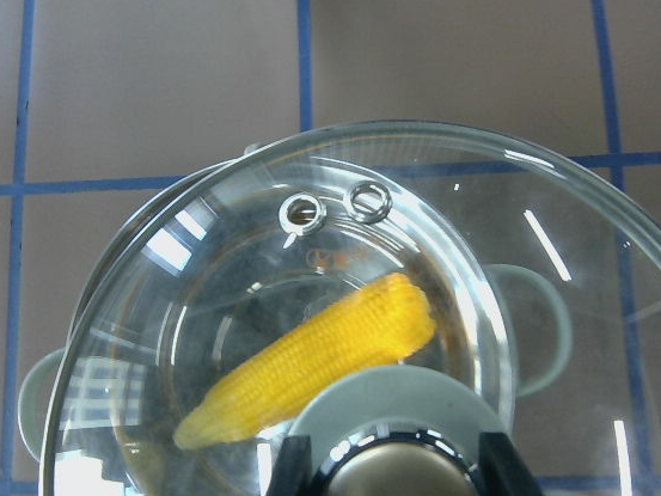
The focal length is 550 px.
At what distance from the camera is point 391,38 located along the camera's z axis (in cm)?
44.9

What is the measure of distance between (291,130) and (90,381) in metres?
0.283

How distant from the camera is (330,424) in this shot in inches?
5.93

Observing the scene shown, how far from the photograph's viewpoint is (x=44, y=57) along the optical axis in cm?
48.5

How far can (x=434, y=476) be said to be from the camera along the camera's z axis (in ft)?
0.431

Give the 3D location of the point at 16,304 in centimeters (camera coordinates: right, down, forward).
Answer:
(-25.4, 4.6, 45.6)

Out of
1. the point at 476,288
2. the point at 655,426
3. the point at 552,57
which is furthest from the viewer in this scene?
the point at 552,57

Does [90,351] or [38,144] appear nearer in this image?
[90,351]

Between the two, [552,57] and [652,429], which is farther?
[552,57]

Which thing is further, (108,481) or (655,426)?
(655,426)

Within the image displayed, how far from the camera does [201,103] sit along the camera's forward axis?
461 millimetres

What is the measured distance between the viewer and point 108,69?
1.560ft

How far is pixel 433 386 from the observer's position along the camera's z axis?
15.6 centimetres

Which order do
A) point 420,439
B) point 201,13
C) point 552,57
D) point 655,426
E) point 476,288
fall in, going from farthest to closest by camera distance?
point 201,13, point 552,57, point 655,426, point 476,288, point 420,439

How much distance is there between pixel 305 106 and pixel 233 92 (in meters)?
0.061

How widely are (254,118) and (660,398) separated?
36.6 centimetres

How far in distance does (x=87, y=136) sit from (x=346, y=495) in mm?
424

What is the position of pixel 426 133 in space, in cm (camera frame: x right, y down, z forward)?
(3.7, -4.5, 21.6)

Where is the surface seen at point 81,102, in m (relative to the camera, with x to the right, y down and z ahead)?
(-0.208, -0.122, 0.474)

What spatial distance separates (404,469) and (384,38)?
389mm

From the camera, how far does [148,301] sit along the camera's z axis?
8.78 inches

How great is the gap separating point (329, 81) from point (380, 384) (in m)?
0.342

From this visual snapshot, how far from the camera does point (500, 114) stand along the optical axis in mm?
430
